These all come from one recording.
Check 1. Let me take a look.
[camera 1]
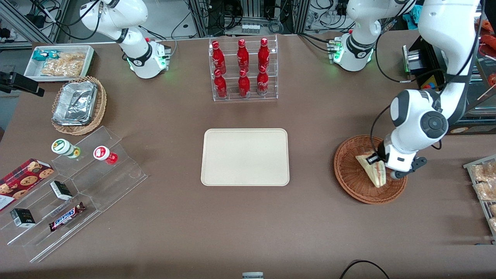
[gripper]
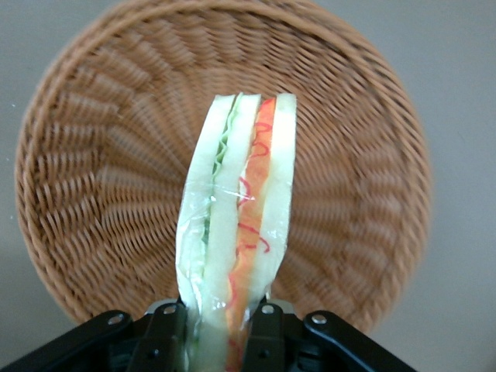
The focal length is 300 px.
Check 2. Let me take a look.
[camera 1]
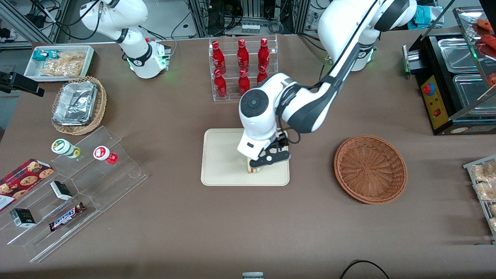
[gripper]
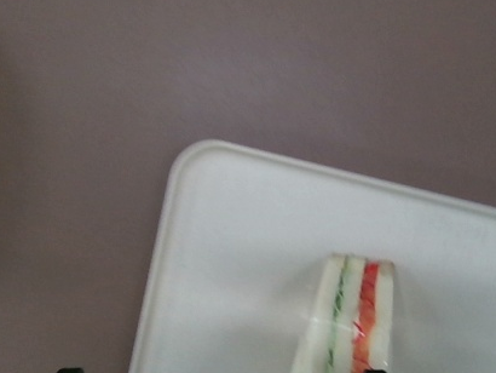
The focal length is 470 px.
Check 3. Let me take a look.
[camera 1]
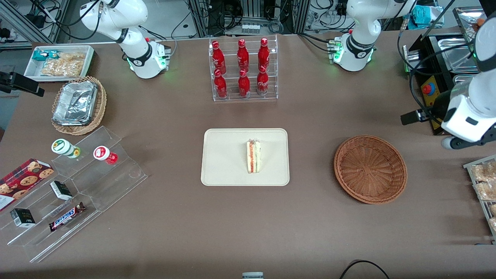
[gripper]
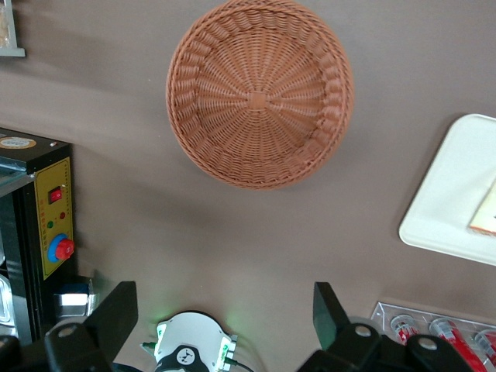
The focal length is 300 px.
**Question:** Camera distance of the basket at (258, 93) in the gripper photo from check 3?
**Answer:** about 508mm

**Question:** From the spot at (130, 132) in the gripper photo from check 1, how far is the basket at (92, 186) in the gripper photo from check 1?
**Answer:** about 56mm

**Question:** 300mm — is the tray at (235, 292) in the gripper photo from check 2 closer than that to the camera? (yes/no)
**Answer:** no

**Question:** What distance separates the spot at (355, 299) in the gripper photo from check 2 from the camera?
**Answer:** about 307mm

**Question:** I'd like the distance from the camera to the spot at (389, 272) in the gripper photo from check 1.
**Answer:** about 221mm

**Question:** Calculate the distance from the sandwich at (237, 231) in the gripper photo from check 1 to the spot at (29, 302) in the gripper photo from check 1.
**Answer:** about 277mm

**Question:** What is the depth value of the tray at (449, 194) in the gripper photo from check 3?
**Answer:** about 559mm

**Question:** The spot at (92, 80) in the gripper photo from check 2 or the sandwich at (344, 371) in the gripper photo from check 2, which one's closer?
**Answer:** the sandwich at (344, 371) in the gripper photo from check 2

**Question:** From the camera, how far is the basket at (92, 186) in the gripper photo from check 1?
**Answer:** about 252mm

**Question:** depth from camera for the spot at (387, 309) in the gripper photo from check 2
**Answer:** about 307mm

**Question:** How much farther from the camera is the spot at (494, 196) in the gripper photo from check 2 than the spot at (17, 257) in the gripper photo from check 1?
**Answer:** 46mm

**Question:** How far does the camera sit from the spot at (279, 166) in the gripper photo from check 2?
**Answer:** about 348mm

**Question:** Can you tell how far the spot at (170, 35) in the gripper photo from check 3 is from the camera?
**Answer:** about 494mm

